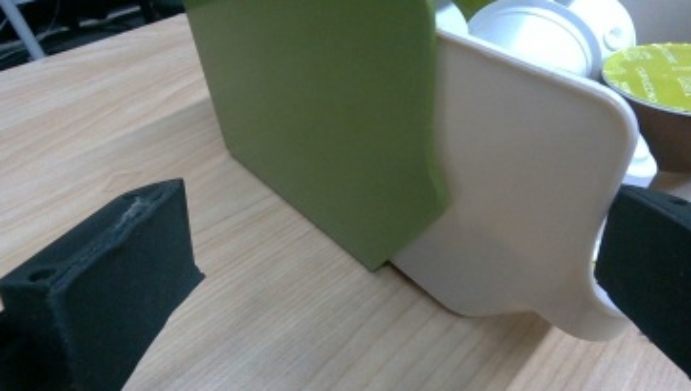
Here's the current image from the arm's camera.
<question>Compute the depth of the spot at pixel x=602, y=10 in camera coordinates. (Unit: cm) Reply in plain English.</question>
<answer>The spot at pixel x=602, y=10 lies at roughly 16.8 cm from the camera.</answer>
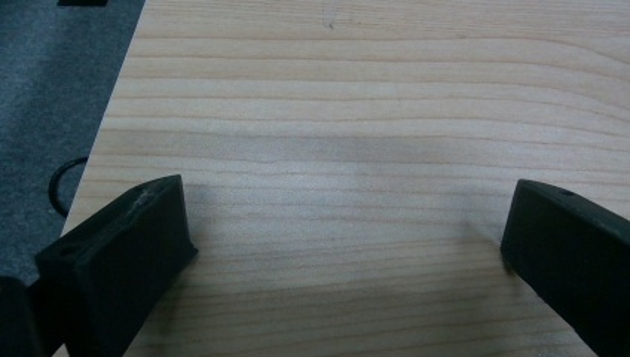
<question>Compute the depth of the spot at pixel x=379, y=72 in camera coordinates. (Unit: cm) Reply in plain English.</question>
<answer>The spot at pixel x=379, y=72 lies at roughly 12.7 cm from the camera.</answer>
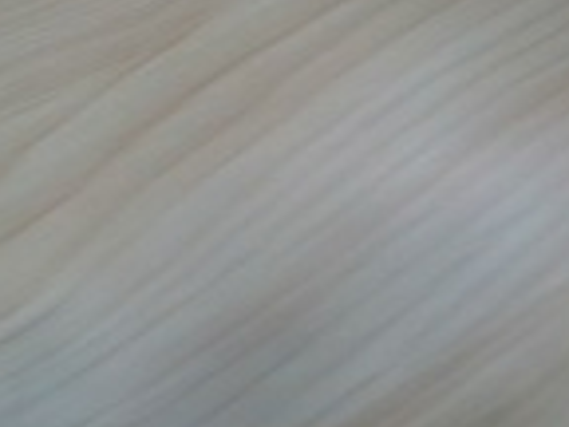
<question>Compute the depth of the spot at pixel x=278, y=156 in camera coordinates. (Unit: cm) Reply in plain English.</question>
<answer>The spot at pixel x=278, y=156 lies at roughly 16.5 cm from the camera.</answer>
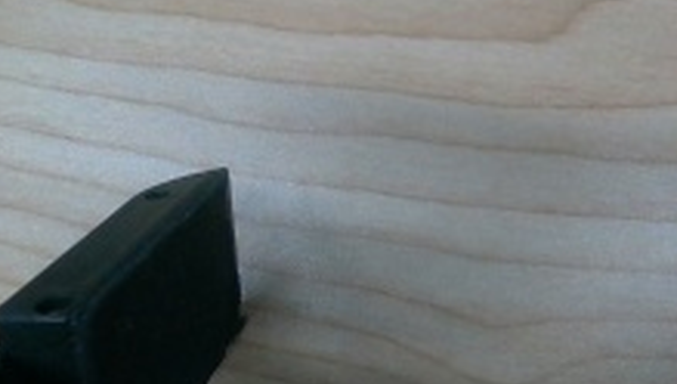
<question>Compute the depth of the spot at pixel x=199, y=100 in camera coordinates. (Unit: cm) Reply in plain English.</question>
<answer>The spot at pixel x=199, y=100 lies at roughly 12.3 cm from the camera.</answer>
